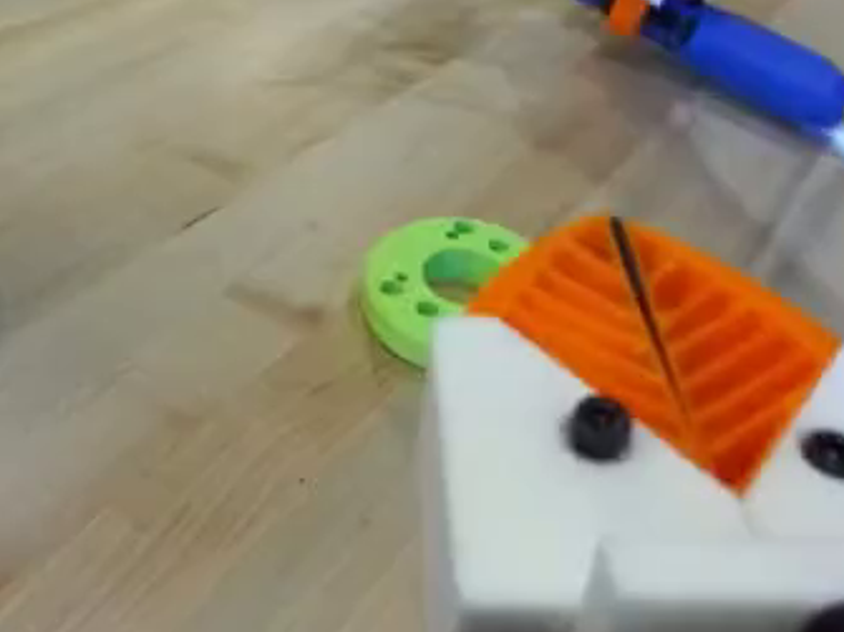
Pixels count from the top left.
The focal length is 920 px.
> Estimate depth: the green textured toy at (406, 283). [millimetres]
399
